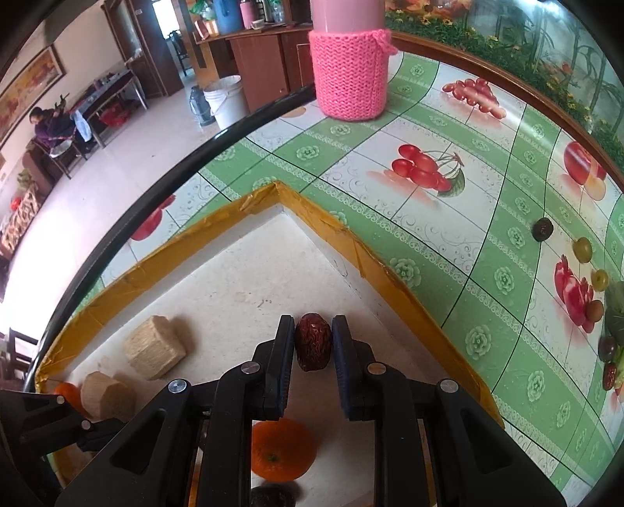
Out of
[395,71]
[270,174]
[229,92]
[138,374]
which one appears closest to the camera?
[138,374]

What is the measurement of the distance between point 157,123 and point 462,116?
2.85 meters

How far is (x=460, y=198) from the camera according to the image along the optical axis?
164 mm

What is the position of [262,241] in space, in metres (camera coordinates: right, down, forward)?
(-0.032, -0.012, 0.157)

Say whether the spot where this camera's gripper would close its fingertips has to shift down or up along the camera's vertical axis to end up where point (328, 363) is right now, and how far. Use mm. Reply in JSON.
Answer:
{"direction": "down", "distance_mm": 19}

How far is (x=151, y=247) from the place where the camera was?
0.560ft

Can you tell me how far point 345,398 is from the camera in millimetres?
70

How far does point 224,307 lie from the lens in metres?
0.14

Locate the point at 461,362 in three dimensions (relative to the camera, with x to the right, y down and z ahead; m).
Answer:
(0.061, 0.041, 0.077)

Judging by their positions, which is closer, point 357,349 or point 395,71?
point 357,349

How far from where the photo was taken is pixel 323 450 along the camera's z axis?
9.8 centimetres

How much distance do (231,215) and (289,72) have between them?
1244 millimetres

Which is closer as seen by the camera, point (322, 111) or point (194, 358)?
point (194, 358)

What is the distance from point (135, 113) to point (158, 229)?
3.92 m

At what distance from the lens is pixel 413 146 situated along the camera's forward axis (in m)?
0.20

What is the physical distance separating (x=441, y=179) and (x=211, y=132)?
1.90 metres

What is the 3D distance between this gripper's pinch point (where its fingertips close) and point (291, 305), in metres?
0.02

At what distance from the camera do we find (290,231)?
158mm

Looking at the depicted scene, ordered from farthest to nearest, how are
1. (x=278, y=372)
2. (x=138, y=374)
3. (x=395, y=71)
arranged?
(x=395, y=71) → (x=138, y=374) → (x=278, y=372)

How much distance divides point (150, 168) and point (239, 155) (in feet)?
6.14

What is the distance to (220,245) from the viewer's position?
0.15 metres

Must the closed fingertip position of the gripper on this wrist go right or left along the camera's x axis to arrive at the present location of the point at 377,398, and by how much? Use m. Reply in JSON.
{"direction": "right", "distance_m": 0.021}

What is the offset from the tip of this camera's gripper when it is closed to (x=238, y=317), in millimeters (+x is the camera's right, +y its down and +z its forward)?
(-44, -2, 7)

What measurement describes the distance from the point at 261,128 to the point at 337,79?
0.10 m

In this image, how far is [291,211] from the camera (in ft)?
0.49

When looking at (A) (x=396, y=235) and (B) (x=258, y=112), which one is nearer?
(A) (x=396, y=235)

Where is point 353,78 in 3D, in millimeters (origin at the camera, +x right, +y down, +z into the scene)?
(40, -167, 171)
